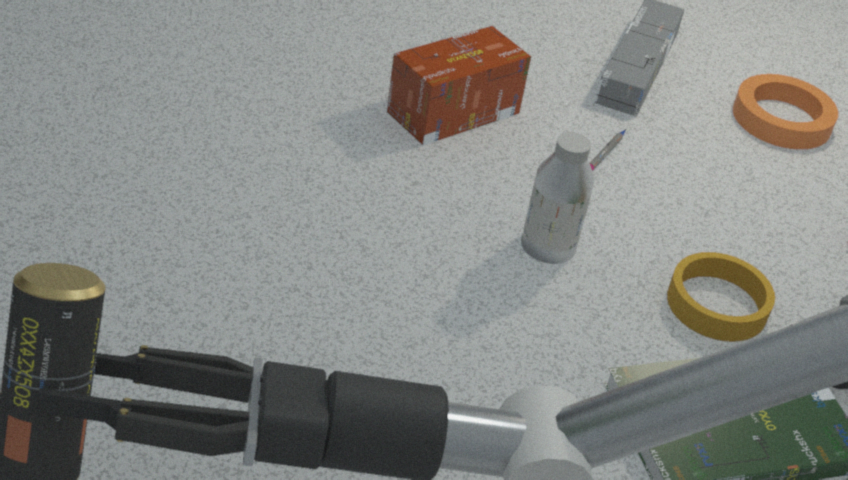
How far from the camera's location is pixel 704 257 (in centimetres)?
112.4

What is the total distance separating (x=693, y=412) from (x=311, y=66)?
70.4cm

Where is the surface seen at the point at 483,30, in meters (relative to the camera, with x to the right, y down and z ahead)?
(0.062, -0.218, 1.285)

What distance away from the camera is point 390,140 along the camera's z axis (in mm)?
1241

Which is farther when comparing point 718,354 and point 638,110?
point 638,110

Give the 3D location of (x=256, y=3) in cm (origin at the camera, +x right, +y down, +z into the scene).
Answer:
(-19.1, -27.0, 141.0)

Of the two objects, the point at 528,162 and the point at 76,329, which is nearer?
the point at 76,329

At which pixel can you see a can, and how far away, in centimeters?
(47, 361), 72.2 centimeters

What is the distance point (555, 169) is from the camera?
107.4cm

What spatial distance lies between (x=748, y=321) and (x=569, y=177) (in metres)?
0.198

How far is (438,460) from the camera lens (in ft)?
2.498

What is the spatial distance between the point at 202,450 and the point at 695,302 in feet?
1.693

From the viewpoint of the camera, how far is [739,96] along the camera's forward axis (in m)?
1.341

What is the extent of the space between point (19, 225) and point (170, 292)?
156 mm

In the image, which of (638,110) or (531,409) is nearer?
(531,409)

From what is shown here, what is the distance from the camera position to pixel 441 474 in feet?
3.043

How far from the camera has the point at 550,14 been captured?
1.474 meters

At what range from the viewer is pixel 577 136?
3.536ft
